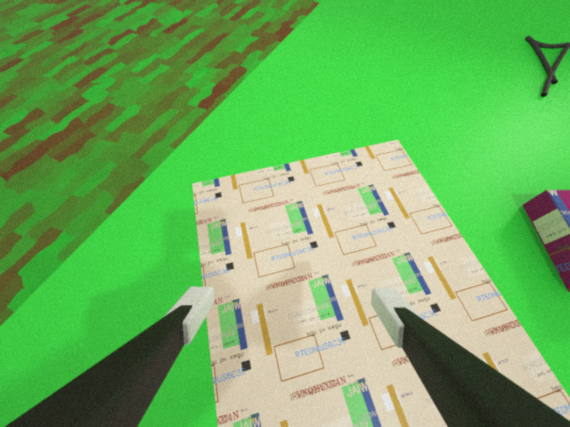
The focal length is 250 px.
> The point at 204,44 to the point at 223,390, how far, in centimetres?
Approximately 177.3 centimetres.
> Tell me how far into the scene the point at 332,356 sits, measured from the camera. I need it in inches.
The depth is 6.5 inches.
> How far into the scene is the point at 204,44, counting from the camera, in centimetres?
Its depth is about 147.4 centimetres.
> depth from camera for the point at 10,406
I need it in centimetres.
Looks like 15.4 centimetres.
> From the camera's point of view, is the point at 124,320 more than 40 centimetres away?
no
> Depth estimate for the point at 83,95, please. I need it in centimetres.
Roughly 125.9 centimetres.
